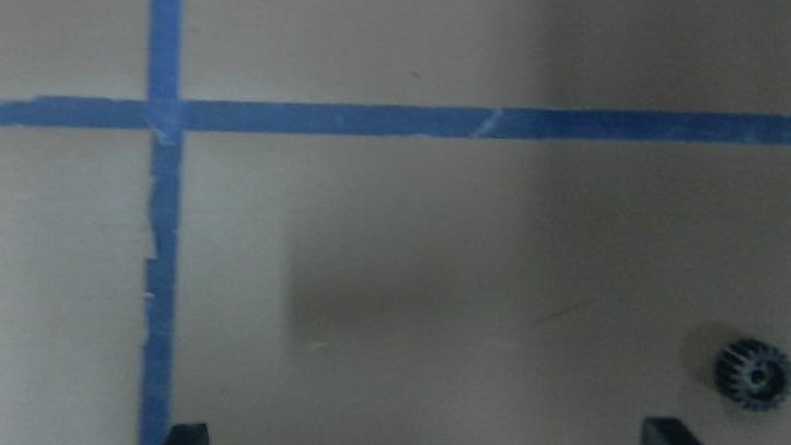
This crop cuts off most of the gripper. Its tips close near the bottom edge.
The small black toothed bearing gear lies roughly fourteen centimetres from the fingertips.
